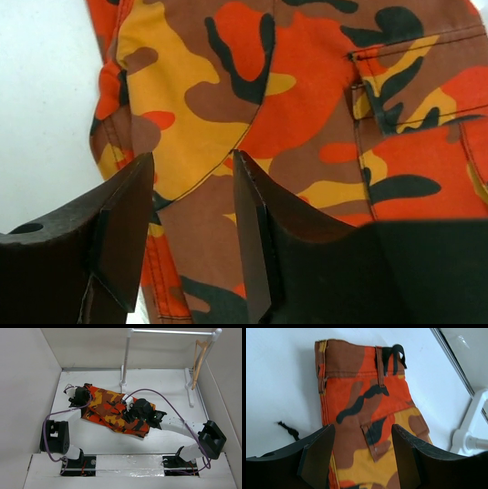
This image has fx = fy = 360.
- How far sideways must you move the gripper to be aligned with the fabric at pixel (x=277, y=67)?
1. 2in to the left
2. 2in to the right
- 2
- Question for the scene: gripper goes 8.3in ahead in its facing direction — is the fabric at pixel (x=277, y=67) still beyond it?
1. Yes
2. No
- 2
